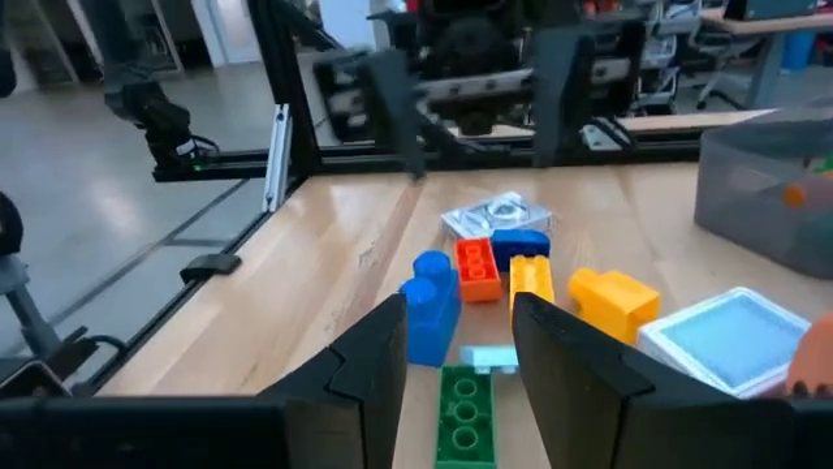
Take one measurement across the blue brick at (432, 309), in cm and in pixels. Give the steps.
Actual size ≈ 8.0 cm
Opposite edges: (426, 252), (438, 366)
Apparent size = √((438 - 426)² + (366 - 252)²) = 115 px
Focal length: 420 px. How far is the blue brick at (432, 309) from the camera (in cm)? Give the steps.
Distance = focal length × actual size / apparent size = 420 × 8.0 / 115 = 29.2 cm
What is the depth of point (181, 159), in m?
0.666
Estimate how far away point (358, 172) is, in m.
0.612
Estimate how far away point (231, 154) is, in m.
0.696
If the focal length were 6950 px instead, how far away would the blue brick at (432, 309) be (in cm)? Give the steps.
Distance = focal length × actual size / apparent size = 6950 × 8.0 / 115 = 483.5 cm
